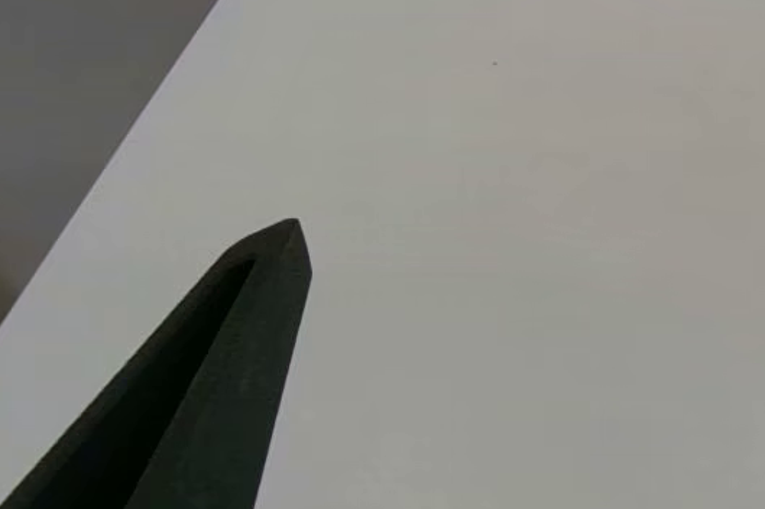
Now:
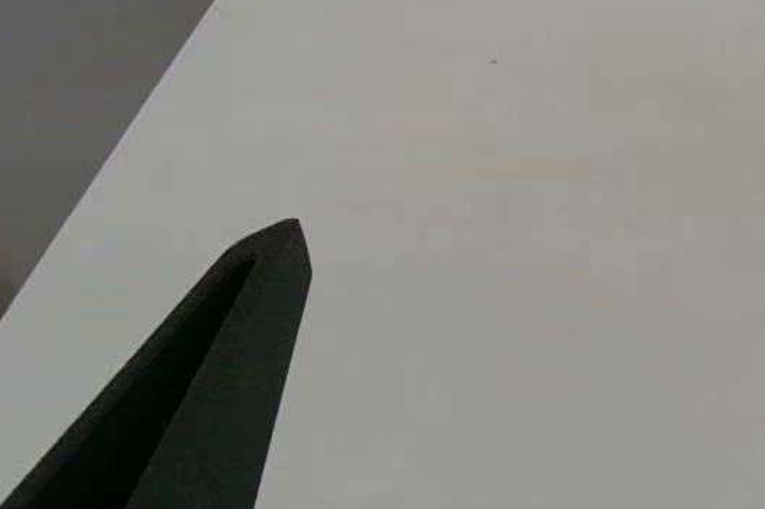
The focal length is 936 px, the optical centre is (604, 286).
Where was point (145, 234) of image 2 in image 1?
[147, 235]
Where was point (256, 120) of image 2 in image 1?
[258, 122]
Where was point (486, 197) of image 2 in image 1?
[486, 198]
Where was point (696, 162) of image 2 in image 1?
[695, 163]
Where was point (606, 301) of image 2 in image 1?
[606, 301]
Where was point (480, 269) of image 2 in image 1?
[481, 269]
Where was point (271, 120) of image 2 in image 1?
[272, 122]
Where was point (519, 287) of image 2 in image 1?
[520, 286]
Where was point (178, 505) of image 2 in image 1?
on the gripper
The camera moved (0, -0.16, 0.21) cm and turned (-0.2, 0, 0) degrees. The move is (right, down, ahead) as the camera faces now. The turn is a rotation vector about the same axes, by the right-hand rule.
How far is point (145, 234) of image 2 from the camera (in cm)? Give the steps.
Match in image 1: (147, 235)
Lens distortion: small
With the camera's turn undone = (147, 235) rotated by (0.2, 0, 0) degrees = (147, 232)
Disparity in x = 147 - 145 = 2 px, too small to triangulate
Depth ≈ 40.8 cm
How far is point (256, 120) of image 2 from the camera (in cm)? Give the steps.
Match in image 1: (258, 122)
Lens distortion: small
With the camera's turn undone = (258, 122) rotated by (0.2, 0, 0) degrees = (258, 119)
Disparity in x = 258 - 256 = 2 px, too small to triangulate
Depth ≈ 46.9 cm
